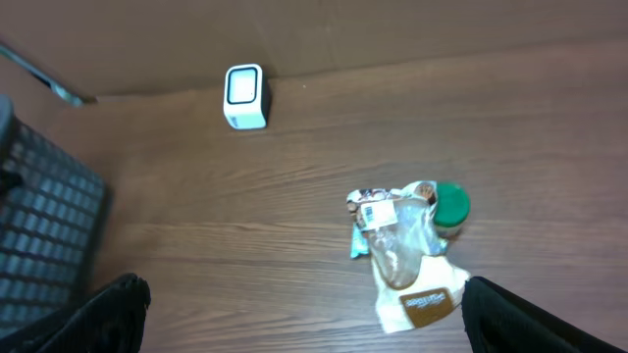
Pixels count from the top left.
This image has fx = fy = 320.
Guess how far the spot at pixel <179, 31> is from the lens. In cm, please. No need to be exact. roughly 71 cm
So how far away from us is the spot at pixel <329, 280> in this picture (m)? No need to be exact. roughly 0.55 m
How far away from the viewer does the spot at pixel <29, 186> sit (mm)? roughly 553 mm
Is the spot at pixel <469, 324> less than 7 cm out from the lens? no
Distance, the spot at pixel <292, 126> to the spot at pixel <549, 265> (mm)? roughly 525 mm
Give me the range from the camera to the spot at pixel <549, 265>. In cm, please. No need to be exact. roughly 47 cm
